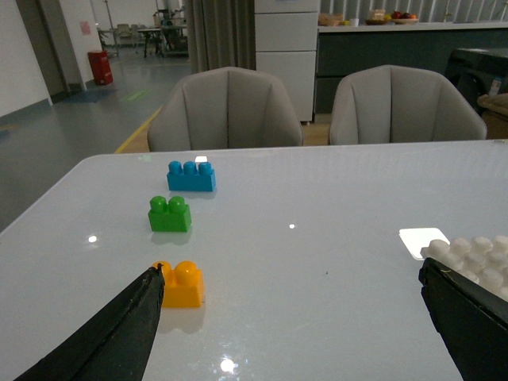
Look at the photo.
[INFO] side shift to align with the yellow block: 4 in left
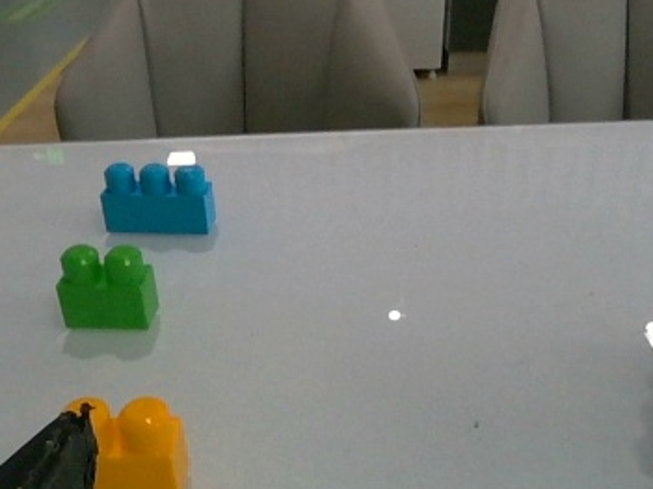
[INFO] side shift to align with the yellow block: 4 in left
